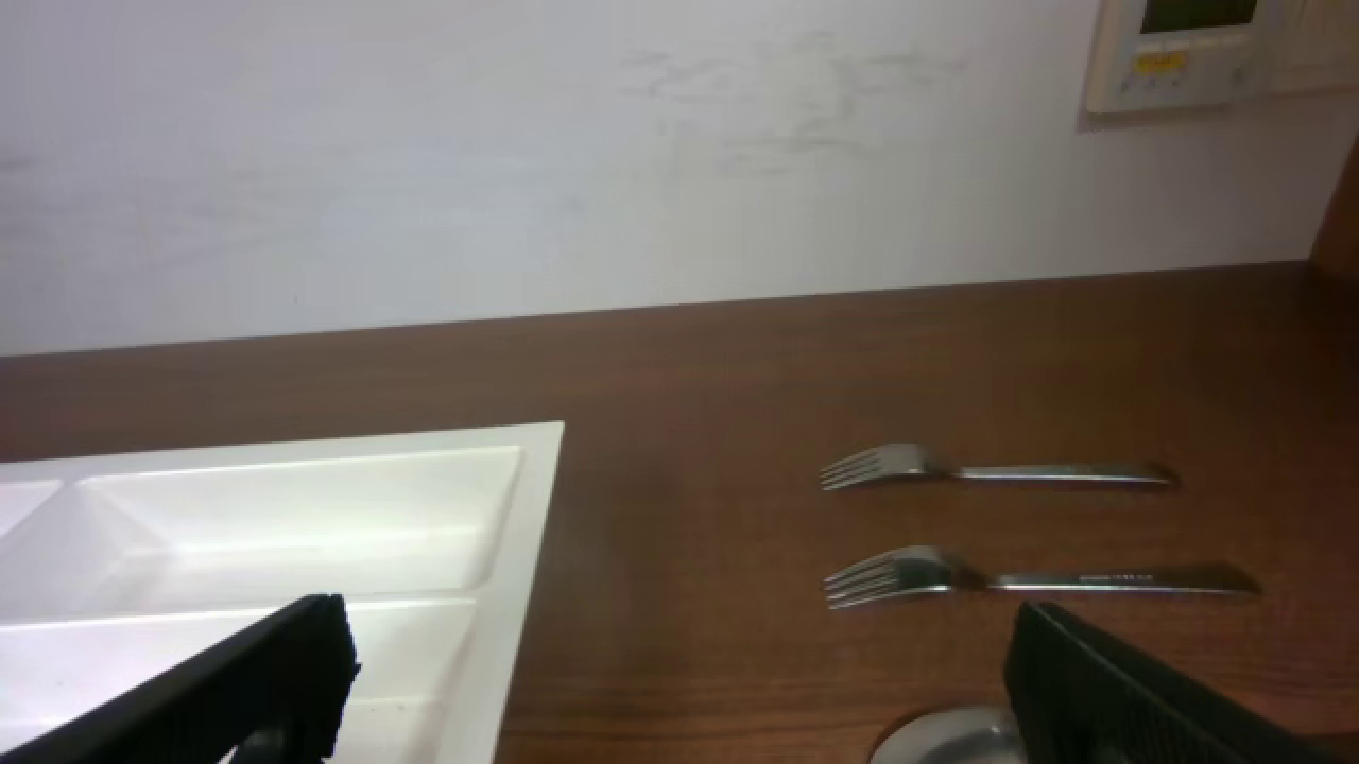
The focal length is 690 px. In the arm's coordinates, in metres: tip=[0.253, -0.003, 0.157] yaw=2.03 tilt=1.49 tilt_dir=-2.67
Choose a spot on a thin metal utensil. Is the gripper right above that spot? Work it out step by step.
Thin metal utensil: at (899, 459)
Spot straight below the gripper: below the image
Offset right in the image ≈ 0.115 m
Offset up in the image ≈ 0.259 m
Image right, in the arm's axes = (cos(yaw), sin(yaw)) = (cos(2.03), sin(2.03)) = (-0.443, 0.896)
Image up, in the arm's axes = (-sin(yaw), cos(yaw)) = (-0.896, -0.443)
Move = offset right × image right + offset up × image up = 0.115 × (-0.443, 0.896) + 0.259 × (-0.896, -0.443) = (-0.283, -0.012) m
New position = tip + move = (0.253, -0.003) + (-0.283, -0.012) = (-0.030, -0.015) m
Distance to move = √((-0.283)² + (-0.012)²) = 0.283 m
Lined up (within 0.02 m)? 0.283 ≥ 0.02, so no
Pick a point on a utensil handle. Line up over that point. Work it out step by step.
Utensil handle: at (1130, 474)
Spot straight below the gripper: below the image
Offset right in the image ≈ 0.234 m
Offset up in the image ≈ 0.236 m
Image right, in the arm's axes = (cos(yaw), sin(yaw)) = (cos(2.03), sin(2.03)) = (-0.443, 0.896)
Image up, in the arm's axes = (-sin(yaw), cos(yaw)) = (-0.896, -0.443)
Move = offset right × image right + offset up × image up = 0.234 × (-0.443, 0.896) + 0.236 × (-0.896, -0.443) = (-0.315, 0.105) m
New position = tip + move = (0.253, -0.003) + (-0.315, 0.105) = (-0.062, 0.102) m
Distance to move = √((-0.315)² + 0.105²) = 0.332 m
Lined up already (within 0.02 m)? 0.332 ≥ 0.02, so no
